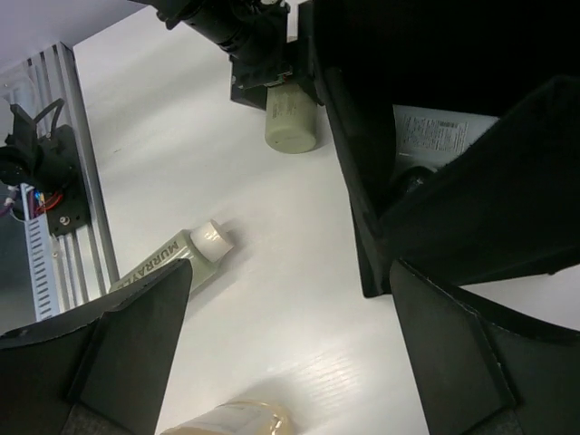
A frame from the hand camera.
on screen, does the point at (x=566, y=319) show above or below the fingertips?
Below.
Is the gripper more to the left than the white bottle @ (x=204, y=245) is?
No.
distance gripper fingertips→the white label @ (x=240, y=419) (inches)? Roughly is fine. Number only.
10
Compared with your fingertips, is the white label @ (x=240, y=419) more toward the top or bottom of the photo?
Bottom.
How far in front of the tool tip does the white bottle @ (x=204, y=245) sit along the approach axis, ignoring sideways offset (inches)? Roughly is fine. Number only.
7
